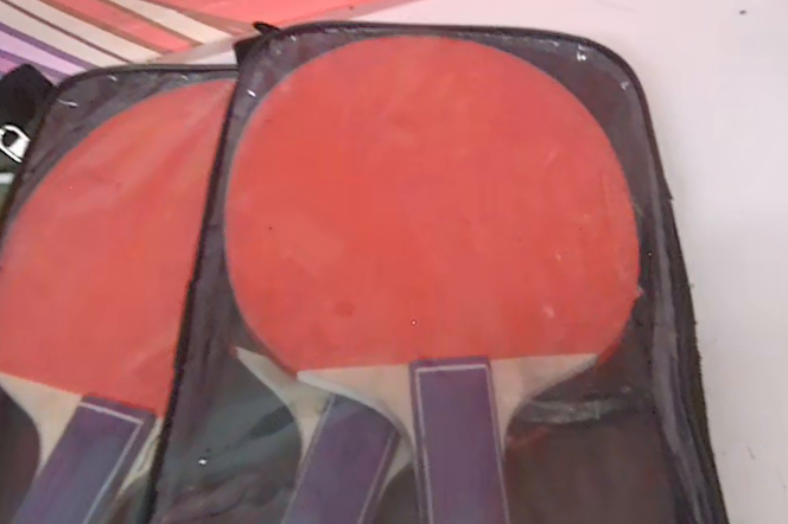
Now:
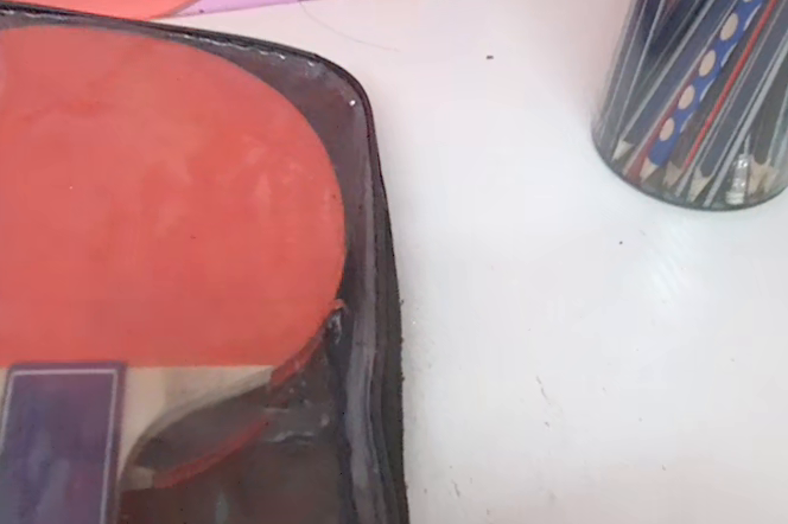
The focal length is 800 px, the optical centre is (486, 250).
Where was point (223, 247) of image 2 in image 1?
[542, 246]
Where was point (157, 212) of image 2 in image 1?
[486, 218]
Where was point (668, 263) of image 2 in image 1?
out of view
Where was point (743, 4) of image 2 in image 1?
out of view
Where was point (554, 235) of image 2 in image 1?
out of view
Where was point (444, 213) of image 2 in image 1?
[712, 187]
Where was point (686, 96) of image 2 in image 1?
out of view
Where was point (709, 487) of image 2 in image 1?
out of view
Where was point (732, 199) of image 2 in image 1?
out of view
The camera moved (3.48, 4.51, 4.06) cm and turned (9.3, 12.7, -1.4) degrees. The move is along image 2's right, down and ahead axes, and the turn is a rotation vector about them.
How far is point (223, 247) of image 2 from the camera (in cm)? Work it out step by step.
Same point in image 1: (542, 246)
Lens distortion: small
Without the rotation = (542, 246) rotated by (-9.3, -12.7, 1.4) degrees = (361, 377)
Disparity in x = 361 - 223 = 138 px
Pixels from centre = 361 - 486 = -125 px
Depth = (focal length * move right - pixels from centre * move ahead) / disparity = (800 * 3.48 - (-125) * 4.06) / 138 = (2784 - (-507.5)) / 138 = 3291.5 / 138 = 23.9 cm
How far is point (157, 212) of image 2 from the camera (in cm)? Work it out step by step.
Same point in image 1: (486, 218)
Lens distortion: small
Without the rotation = (486, 218) rotated by (-9.3, -12.7, 1.4) degrees = (304, 348)
Disparity in x = 304 - 157 = 147 px
Pixels from centre = 304 - 486 = -182 px
Depth = (focal length * move right - pixels from centre * move ahead) / disparity = (800 * 3.48 - (-182) * 4.06) / 147 = (2784 - (-738.92)) / 147 = 3522.92 / 147 = 24.0 cm
